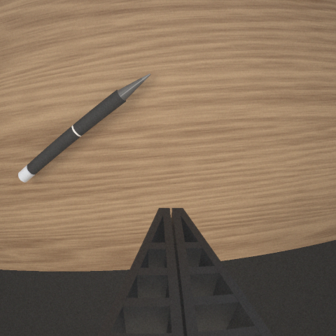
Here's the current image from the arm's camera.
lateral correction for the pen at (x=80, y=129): left
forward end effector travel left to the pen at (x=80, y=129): 8.0 cm
